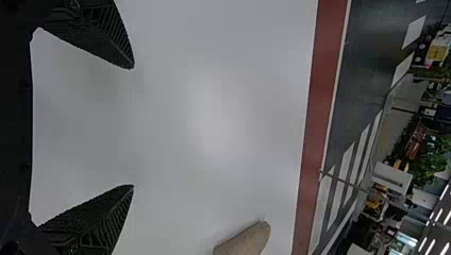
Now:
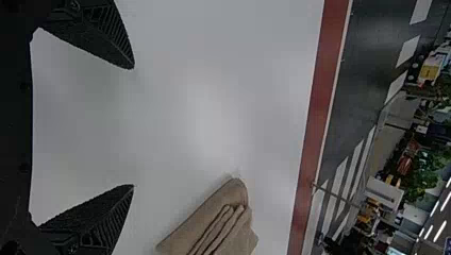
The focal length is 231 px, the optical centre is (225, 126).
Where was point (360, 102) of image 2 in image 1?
[364, 86]
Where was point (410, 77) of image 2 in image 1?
[416, 58]
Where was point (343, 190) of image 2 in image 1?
[350, 176]
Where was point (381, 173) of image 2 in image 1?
[388, 158]
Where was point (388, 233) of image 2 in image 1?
[397, 218]
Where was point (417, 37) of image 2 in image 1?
[423, 17]
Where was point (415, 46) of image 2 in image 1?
[421, 26]
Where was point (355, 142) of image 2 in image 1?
[361, 128]
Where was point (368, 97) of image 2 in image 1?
[373, 81]
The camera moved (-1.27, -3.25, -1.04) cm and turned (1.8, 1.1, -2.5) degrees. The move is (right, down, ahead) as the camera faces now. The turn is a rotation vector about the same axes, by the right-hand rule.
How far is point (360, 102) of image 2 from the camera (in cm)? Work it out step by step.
Same point in image 1: (364, 86)
Lens distortion: small
Without the rotation = (364, 86) rotated by (-1.8, -1.1, 2.5) degrees = (359, 100)
Shift in y = 100 - 102 = -2 px, too small to triangulate
Depth ≈ 395.9 cm
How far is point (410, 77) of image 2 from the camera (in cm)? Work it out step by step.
Same point in image 1: (416, 58)
Lens distortion: small
Without the rotation = (416, 58) rotated by (-1.8, -1.1, 2.5) degrees = (410, 75)
Shift in y = 75 - 77 = -2 px, too small to triangulate
Depth ≈ 672.3 cm
